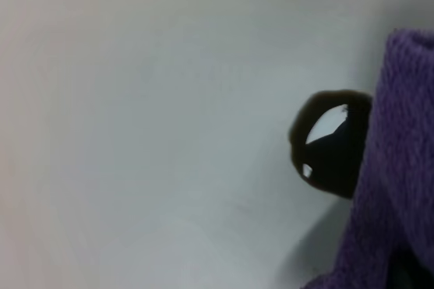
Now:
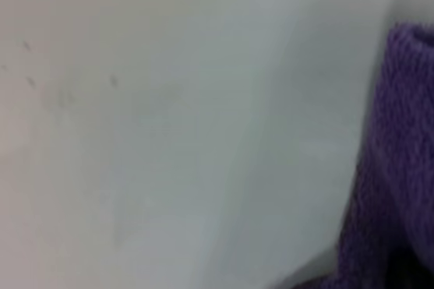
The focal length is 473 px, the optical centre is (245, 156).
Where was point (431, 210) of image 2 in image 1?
moved
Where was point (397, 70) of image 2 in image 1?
moved
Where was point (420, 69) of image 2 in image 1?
moved
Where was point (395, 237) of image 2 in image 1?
moved
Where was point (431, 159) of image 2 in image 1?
moved
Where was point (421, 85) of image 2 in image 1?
moved
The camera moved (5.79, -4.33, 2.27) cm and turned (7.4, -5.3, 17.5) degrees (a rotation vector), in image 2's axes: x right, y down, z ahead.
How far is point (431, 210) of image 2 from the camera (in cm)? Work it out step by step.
In image 1: it moved, so can't triangulate
Depth by eye: about 10.9 cm
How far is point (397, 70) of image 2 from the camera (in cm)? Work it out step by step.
In image 1: it moved, so can't triangulate
Depth by eye: about 11.0 cm
